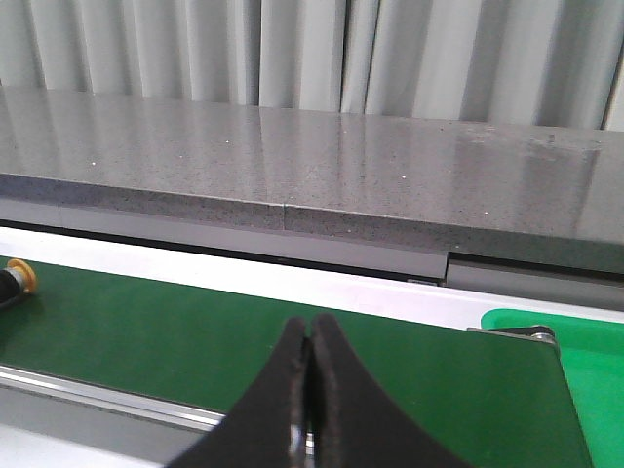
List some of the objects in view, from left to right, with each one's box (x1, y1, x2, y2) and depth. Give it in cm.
dark green board: [0, 262, 591, 468], 36.6 cm
black metal bracket: [467, 325, 561, 356], 44.7 cm
dark green board: [482, 309, 624, 468], 52.4 cm

